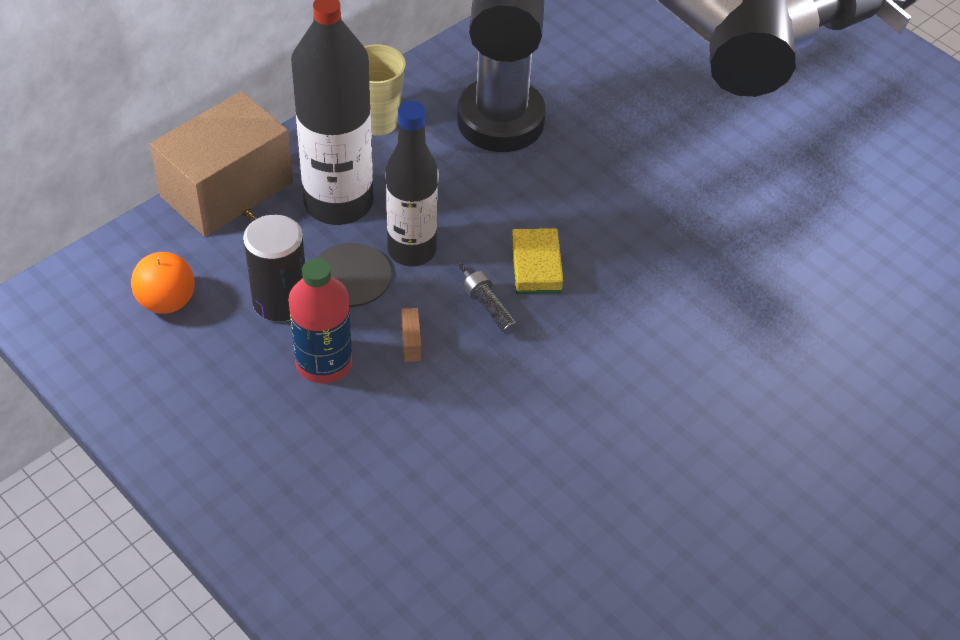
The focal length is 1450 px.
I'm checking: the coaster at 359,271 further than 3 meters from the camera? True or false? False.
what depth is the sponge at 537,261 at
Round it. 1.8 meters.
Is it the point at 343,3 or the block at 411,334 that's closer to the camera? The block at 411,334.
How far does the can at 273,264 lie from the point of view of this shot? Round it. 1.6 meters.
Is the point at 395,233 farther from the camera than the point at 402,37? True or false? False.
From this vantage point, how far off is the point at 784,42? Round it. 1.5 meters.
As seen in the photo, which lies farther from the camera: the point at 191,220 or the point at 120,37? The point at 120,37.
